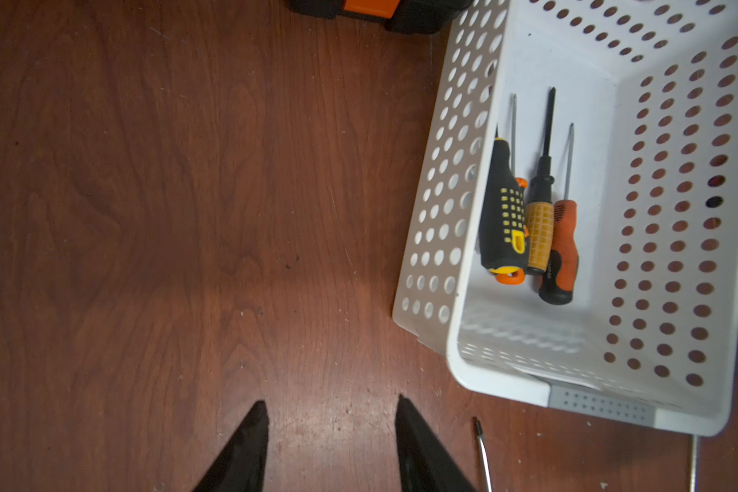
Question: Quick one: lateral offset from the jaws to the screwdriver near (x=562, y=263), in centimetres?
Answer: right by 18.8 centimetres

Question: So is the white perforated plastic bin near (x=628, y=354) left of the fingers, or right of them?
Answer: right

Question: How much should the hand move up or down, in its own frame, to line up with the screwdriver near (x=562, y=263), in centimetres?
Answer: down by 2.5 centimetres

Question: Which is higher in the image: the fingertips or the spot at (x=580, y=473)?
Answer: the fingertips

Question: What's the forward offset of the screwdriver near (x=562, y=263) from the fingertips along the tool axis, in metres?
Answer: 0.134 metres

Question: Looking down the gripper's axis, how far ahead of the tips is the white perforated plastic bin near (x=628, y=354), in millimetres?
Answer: 101 millimetres

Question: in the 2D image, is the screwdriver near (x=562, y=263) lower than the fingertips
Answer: no

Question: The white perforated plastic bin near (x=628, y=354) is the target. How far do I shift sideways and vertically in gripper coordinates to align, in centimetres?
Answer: right by 24.1 centimetres, then down by 8.6 centimetres

